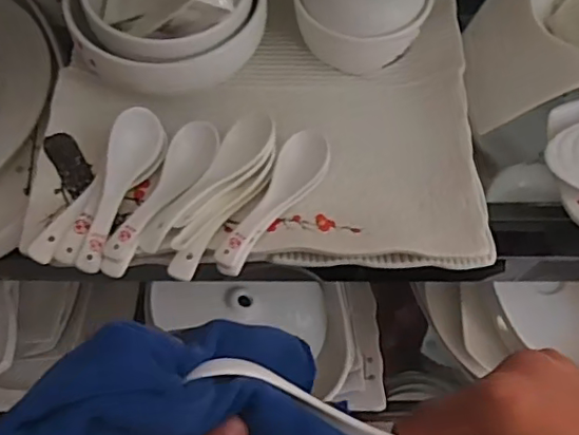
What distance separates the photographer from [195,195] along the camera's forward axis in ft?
1.447

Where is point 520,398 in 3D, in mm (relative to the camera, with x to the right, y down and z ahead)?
(93, 73, 245)

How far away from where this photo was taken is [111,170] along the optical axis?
44.8 cm

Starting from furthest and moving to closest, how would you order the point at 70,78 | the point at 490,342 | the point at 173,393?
the point at 490,342, the point at 70,78, the point at 173,393

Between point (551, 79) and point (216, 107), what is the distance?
0.928ft

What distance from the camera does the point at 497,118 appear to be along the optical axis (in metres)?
0.544

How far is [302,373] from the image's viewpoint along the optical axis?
0.320 m

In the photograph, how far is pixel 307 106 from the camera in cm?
51.7

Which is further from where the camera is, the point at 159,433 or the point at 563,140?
the point at 563,140

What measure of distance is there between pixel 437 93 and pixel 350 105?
70 millimetres

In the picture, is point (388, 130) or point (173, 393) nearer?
point (173, 393)

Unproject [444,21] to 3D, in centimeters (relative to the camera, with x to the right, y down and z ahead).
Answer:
(13.2, -16.7, 53.4)

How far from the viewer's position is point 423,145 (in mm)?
483

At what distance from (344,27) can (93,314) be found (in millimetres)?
493

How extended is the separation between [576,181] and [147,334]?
37.1 centimetres

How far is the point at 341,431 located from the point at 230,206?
0.197 m

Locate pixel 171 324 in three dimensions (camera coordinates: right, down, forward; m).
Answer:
(-0.130, 0.118, 0.680)

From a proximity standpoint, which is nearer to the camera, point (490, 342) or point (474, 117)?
point (474, 117)

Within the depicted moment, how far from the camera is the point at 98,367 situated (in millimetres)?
228

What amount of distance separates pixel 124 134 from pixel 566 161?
0.341 metres

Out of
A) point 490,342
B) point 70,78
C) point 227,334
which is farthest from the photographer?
point 490,342

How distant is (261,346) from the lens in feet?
1.030

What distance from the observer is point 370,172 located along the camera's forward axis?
483mm
